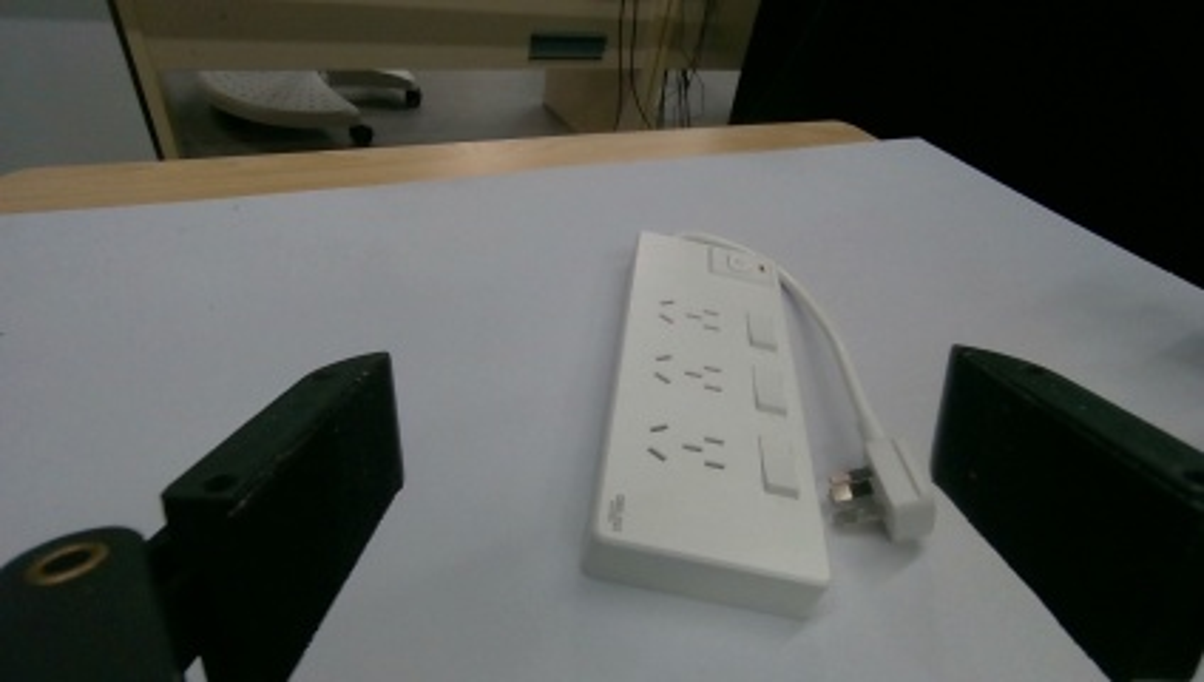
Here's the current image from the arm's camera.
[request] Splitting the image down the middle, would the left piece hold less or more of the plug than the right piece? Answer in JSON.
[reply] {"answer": "less"}
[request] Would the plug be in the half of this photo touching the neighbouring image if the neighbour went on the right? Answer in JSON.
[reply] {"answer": "yes"}
